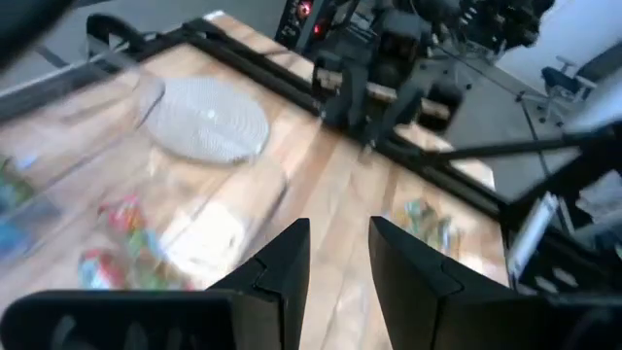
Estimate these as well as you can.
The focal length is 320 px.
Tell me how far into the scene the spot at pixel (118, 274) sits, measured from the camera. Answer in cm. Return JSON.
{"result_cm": 31.5}
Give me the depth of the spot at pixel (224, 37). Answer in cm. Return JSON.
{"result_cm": 65.9}
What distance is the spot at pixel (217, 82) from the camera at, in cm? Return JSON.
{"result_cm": 57.1}
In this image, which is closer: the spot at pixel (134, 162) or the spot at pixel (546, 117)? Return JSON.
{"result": "spot at pixel (134, 162)"}
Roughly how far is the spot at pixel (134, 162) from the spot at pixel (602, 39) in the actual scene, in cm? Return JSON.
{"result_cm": 493.8}
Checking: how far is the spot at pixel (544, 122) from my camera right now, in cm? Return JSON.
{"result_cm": 396.1}
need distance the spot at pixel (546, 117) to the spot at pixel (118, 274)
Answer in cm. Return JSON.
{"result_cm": 506.5}
